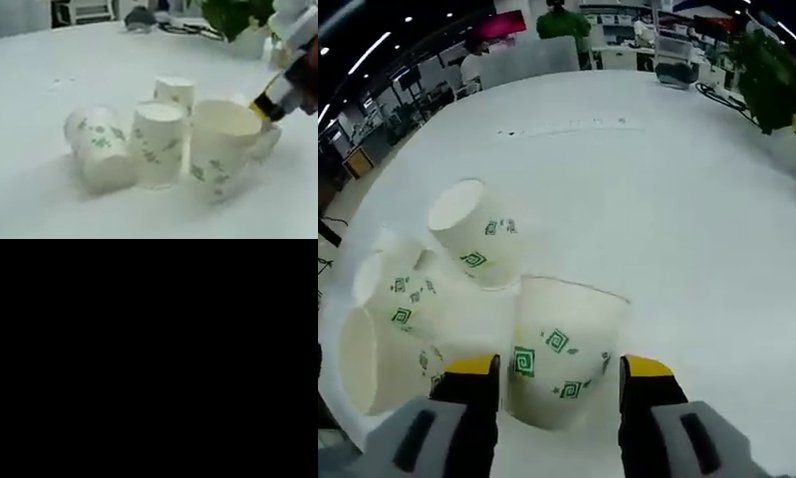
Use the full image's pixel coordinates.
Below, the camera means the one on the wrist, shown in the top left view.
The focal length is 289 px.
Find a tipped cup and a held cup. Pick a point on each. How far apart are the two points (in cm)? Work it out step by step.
Tipped cup: at (100, 150), depth ~ 30.2 cm
Held cup: at (223, 148), depth ~ 26.5 cm
Difference in the image plane ~ 12.0 cm
Depth difference = 30.2 - 26.5 = 3.7 cm
Distance = sqrt(difference in the image plane**2 + depth difference**2) = sqrt(12.0**2 + 3.7**2) = 12.6 cm
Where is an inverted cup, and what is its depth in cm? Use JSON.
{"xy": [159, 143], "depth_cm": 30.5}
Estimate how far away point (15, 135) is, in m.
0.42
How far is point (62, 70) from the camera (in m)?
0.66
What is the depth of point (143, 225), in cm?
28.6
